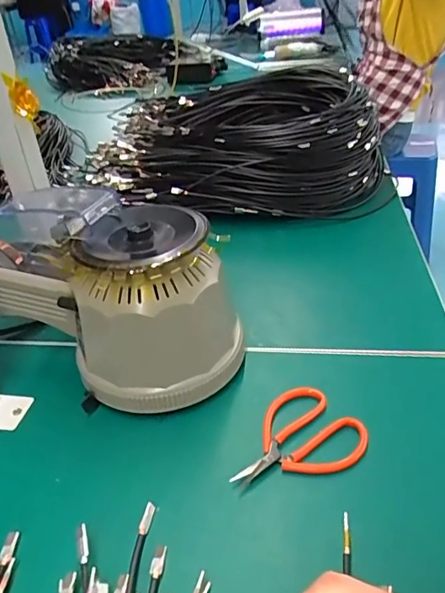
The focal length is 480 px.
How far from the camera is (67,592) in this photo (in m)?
0.304

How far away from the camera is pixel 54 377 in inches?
18.82

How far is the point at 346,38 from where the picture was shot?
1705mm

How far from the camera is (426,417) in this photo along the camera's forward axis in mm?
398

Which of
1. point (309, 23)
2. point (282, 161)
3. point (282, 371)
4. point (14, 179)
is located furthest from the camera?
point (309, 23)

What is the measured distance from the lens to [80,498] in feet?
1.210

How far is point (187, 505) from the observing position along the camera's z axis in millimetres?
358

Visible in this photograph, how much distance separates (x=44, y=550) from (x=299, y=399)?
230 millimetres

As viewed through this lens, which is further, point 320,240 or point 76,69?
point 76,69

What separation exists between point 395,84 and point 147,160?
1122 mm

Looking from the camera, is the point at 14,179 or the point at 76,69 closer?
the point at 14,179

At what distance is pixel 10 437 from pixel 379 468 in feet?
1.035

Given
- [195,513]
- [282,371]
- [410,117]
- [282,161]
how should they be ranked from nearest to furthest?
[195,513]
[282,371]
[282,161]
[410,117]

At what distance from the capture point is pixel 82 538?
1.060 ft

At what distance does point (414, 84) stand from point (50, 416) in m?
1.555

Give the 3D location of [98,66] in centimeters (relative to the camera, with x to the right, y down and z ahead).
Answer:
(-43.9, -81.3, 169.8)

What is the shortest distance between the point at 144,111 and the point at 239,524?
1171 mm

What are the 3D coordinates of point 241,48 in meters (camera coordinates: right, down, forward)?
(0.087, -1.158, 2.243)

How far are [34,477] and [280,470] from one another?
0.655 feet

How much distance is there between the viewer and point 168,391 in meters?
0.414

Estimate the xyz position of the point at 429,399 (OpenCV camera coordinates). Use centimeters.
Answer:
(17.9, 8.9, 41.4)

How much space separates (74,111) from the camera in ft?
4.827

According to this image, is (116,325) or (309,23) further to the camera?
(309,23)
